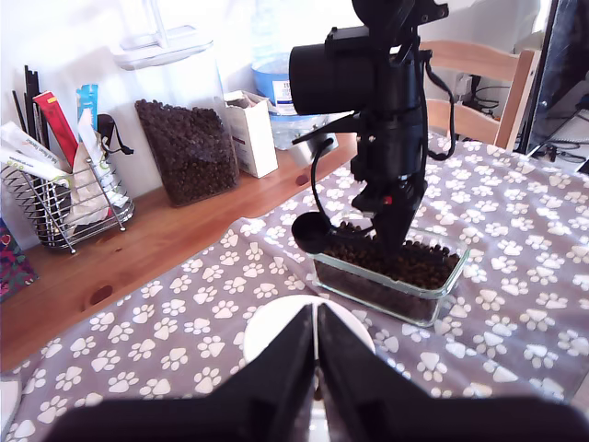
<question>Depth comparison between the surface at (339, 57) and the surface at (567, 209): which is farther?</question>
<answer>The surface at (567, 209)</answer>
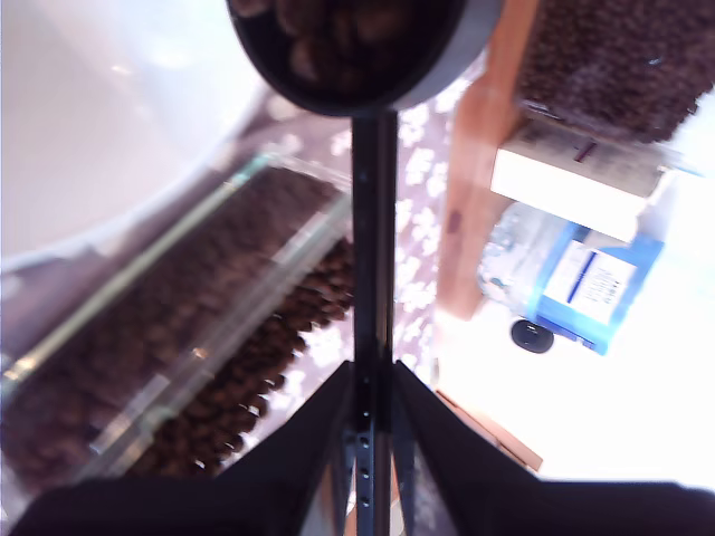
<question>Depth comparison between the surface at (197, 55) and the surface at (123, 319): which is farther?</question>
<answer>The surface at (123, 319)</answer>
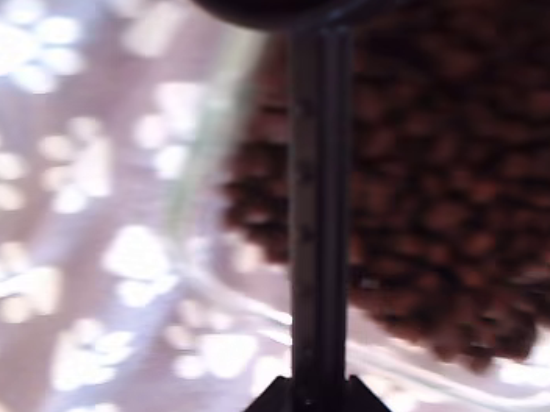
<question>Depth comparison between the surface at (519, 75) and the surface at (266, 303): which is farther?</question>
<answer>The surface at (266, 303)</answer>
